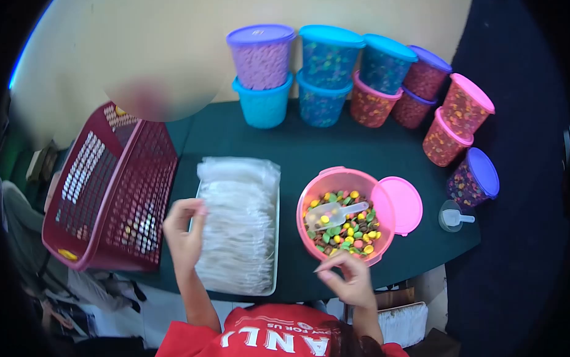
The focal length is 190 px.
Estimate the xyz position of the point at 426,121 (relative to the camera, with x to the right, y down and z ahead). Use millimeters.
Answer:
(678, -265, 687)

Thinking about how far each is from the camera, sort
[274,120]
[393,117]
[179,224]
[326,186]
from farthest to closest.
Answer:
[393,117]
[274,120]
[326,186]
[179,224]

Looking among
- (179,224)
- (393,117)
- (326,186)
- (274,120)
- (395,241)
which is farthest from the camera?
(395,241)

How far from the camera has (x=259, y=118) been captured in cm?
67.4

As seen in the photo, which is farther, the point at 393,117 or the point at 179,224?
the point at 393,117

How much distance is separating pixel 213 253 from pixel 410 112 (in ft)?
2.965

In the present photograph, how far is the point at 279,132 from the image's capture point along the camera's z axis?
2.414ft

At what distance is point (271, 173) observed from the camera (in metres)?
0.454

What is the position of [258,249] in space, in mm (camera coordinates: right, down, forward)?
(-60, 157, 399)

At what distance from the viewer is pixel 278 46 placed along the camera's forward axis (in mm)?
441

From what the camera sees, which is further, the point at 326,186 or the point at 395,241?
the point at 395,241

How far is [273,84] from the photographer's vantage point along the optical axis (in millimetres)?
549

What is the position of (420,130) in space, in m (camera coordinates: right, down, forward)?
(0.656, -0.230, 0.721)

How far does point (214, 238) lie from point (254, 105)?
449 mm

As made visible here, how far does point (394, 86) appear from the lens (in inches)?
21.23

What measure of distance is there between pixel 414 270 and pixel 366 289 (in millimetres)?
1027

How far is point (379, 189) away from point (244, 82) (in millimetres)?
568

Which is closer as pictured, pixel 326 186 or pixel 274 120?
pixel 326 186

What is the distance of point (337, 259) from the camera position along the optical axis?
23.9 cm

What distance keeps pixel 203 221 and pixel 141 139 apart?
0.324m

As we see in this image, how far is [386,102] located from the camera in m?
0.605

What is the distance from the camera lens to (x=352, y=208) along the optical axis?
1.344 feet

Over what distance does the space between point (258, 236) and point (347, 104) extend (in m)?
0.661
